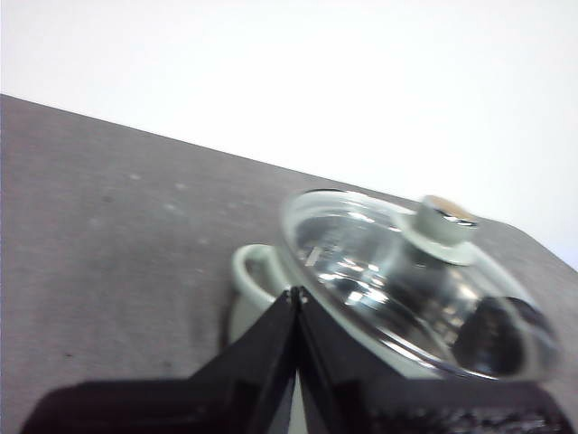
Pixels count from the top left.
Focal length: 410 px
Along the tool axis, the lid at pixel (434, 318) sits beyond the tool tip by 24.6 cm.
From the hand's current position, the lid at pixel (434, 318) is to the right.
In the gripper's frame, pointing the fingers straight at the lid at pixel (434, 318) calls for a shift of 14.4 cm to the right and 17.5 cm down.
